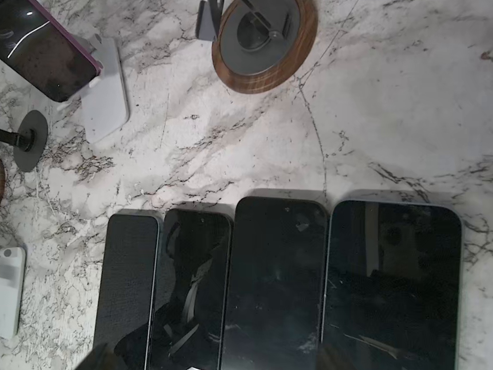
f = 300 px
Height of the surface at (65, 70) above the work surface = 5.3 centimetres.
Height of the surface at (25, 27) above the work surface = 9.8 centimetres.
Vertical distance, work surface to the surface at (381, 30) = 0.0 centimetres.
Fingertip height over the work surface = 13.9 centimetres.
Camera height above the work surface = 22.6 centimetres.
